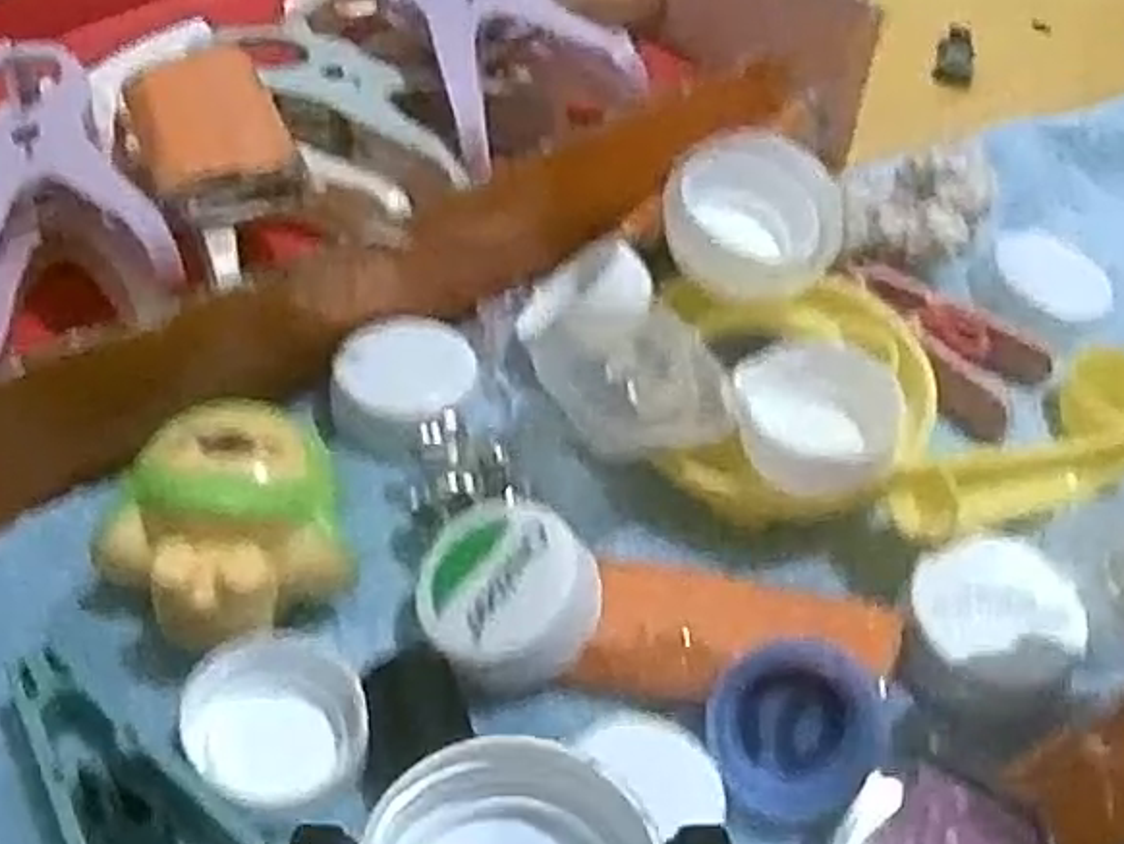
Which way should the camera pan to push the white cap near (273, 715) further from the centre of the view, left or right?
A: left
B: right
B
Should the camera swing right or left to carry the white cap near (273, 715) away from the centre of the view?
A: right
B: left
A
